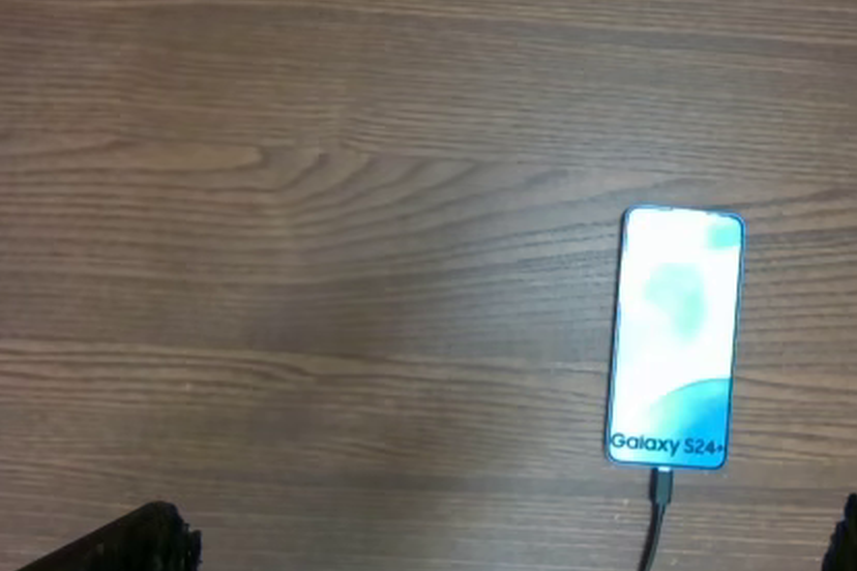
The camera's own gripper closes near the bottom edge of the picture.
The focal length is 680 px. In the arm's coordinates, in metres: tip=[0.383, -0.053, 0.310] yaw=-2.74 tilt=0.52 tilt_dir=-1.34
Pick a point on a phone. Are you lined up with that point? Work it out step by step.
Phone: at (680, 255)
Where the gripper would land: (469, 387)
Gap right in the image ~ 0.127 m
Gap up in the image ~ 0.082 m
Image right, in the arm's axes = (cos(yaw), sin(yaw)) = (cos(-2.74), sin(-2.74)) = (-0.920, -0.391)
Image up, in the arm's axes = (-sin(yaw), cos(yaw)) = (0.391, -0.920)
Move = gap right * image right + gap up * image up = 0.127 * (-0.920, -0.391) + 0.082 * (0.391, -0.920) = (-0.085, -0.125) m
New position = tip + move = (0.383, -0.053) + (-0.085, -0.125) = (0.298, -0.178) m
Distance to move = sqrt((-0.085)**2 + (-0.125)**2) = 0.151 m
Lined up (within 0.02 m)? 0.151 >= 0.02, so no
